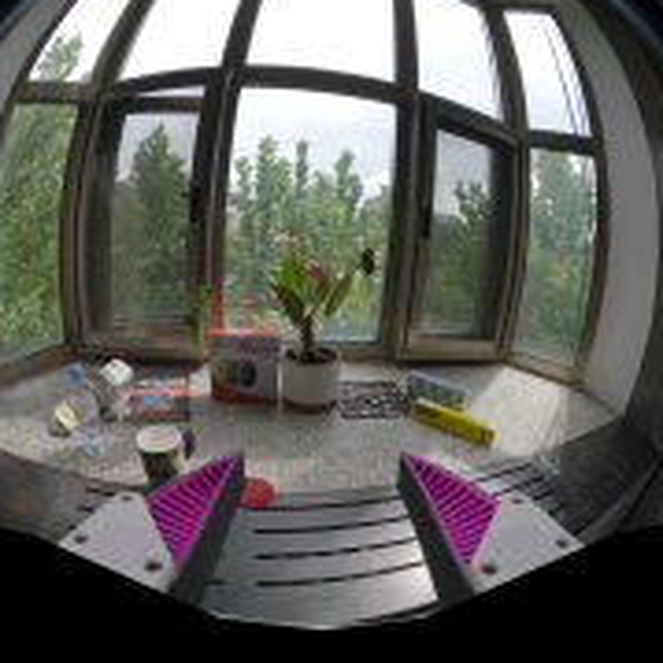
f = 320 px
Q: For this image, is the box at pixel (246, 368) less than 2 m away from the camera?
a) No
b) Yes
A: b) Yes
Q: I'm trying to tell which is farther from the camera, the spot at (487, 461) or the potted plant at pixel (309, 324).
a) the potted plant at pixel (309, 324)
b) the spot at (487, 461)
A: a) the potted plant at pixel (309, 324)
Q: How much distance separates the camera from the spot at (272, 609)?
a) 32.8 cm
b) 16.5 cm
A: a) 32.8 cm
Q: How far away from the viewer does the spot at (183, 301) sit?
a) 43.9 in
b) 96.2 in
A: a) 43.9 in
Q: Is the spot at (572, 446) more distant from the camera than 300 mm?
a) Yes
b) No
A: a) Yes
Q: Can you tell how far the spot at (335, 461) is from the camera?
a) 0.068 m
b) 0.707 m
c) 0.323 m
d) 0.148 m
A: b) 0.707 m
